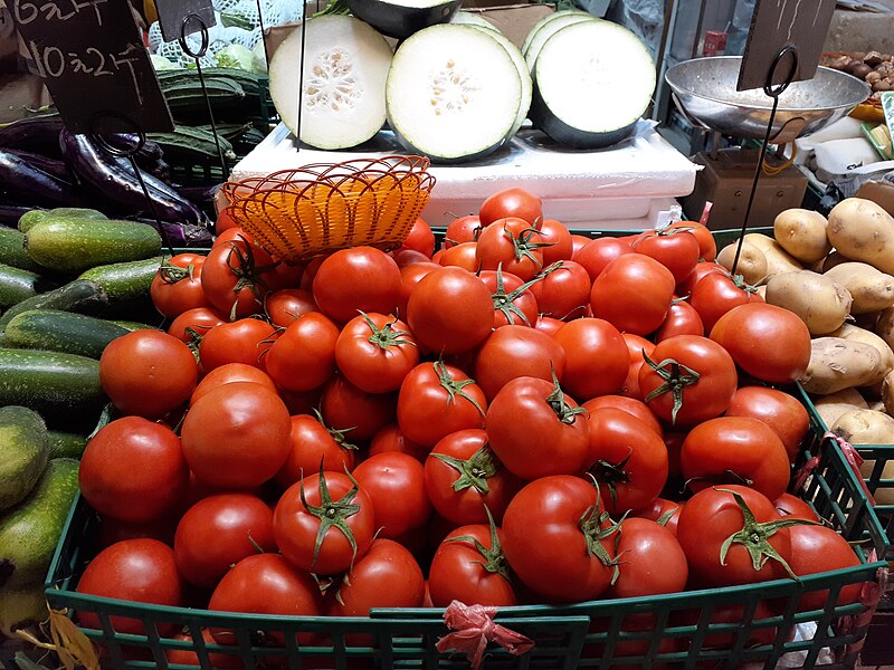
Am I right that the green cucumber at (89, 242) is wider than 3 cm? True or false?
Answer: True.
How broad is the purple eggplant at (124, 182), in centimetres? A rough figure will do.
Answer: ~5 cm.
hey which is further back, the orange wire mesh basket or the white styrofoam box
Answer: The white styrofoam box.
